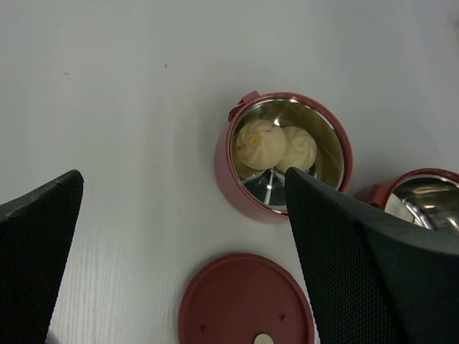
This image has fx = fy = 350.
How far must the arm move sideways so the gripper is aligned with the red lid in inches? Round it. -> right 3
